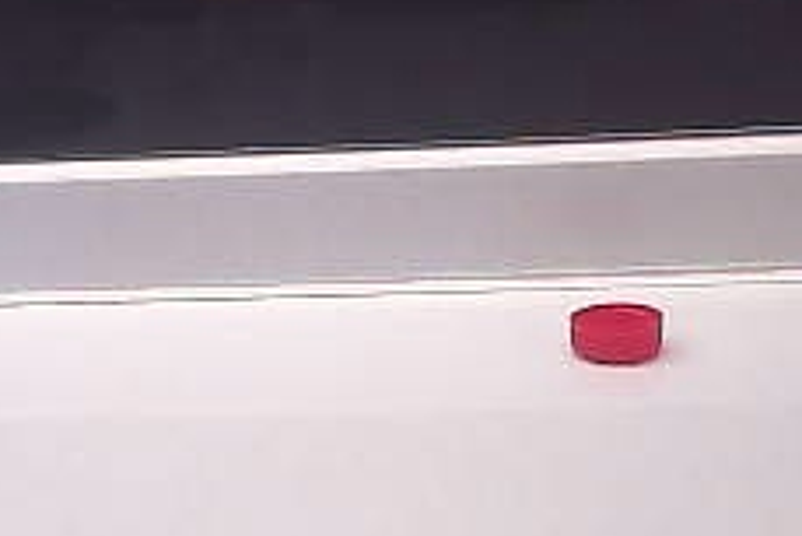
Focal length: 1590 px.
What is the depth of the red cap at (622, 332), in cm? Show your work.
True size ≈ 3.1 cm
Opposite edges: (572, 332), (660, 332)
Size in the image = 660 − 572 = 88 px
Distance = focal length × true size ÷ size in the image = 1590 × 3.1 ÷ 88 = 56.0 cm
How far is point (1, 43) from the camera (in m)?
0.646
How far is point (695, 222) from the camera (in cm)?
63.8
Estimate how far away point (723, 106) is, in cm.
64.5
